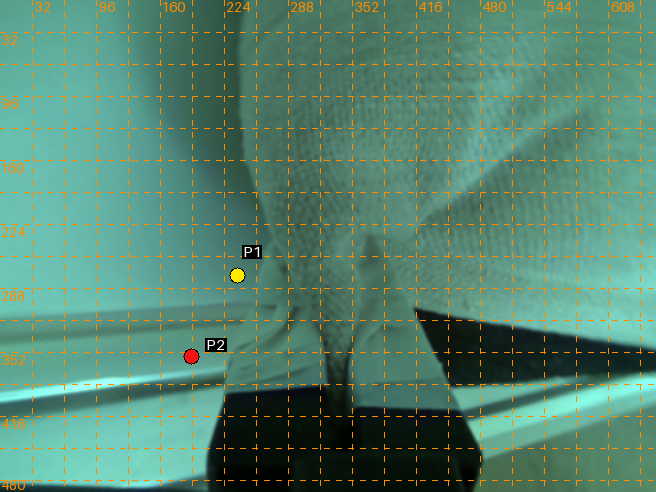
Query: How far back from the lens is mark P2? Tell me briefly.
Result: From the viewpoint of this photo, mark P2 is 0.202 m away.
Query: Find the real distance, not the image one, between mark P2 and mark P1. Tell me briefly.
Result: Going straight from mark P2 to mark P1 covers 0.041 m.
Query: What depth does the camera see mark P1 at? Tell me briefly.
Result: Looking through the camera, mark P1 is about 0.214 m away.
